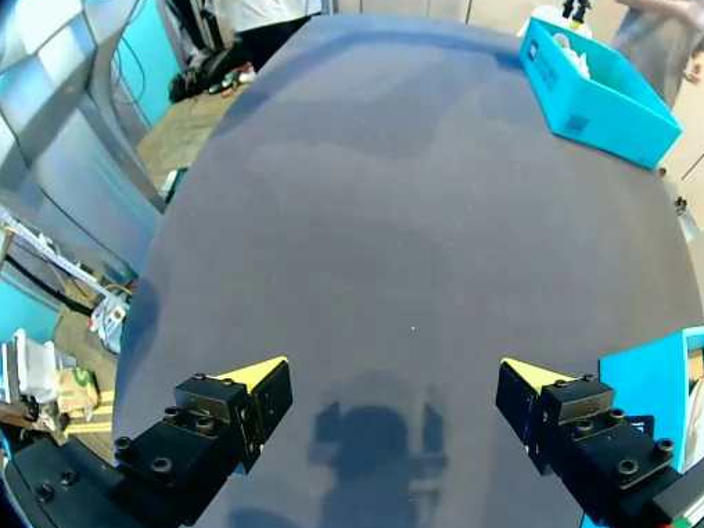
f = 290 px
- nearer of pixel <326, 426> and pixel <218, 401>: pixel <218, 401>
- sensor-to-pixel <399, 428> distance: 25.8 centimeters
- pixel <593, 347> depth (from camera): 25.8 centimeters
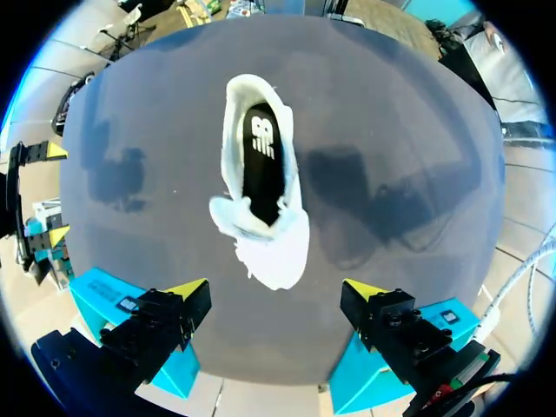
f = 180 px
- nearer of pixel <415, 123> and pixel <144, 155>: pixel <415, 123>
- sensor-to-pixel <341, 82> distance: 24.4 centimeters
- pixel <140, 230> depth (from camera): 31.2 centimeters
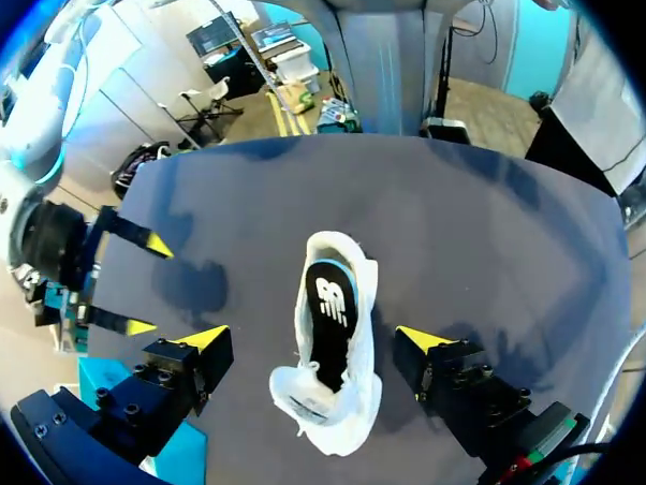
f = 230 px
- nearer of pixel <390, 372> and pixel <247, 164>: pixel <390, 372>
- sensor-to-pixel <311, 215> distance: 37.6 centimeters
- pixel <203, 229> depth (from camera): 42.6 centimeters
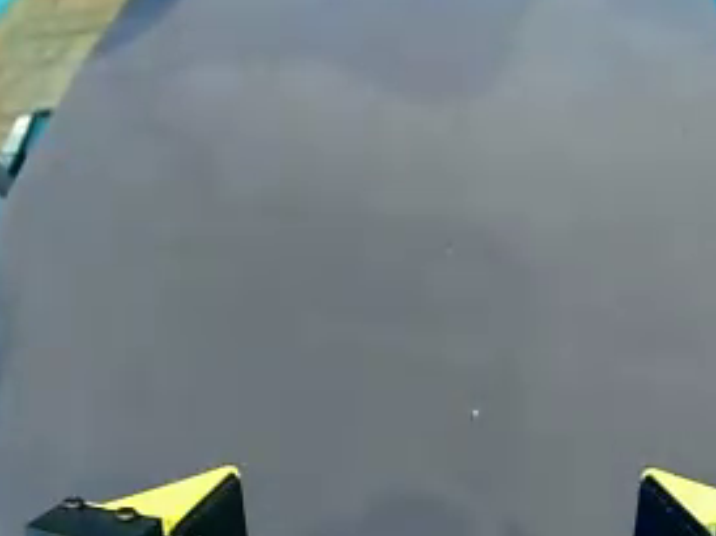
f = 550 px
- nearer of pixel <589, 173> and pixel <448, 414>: pixel <448, 414>
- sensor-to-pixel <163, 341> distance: 33.5 centimeters
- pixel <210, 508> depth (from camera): 9.7 centimeters
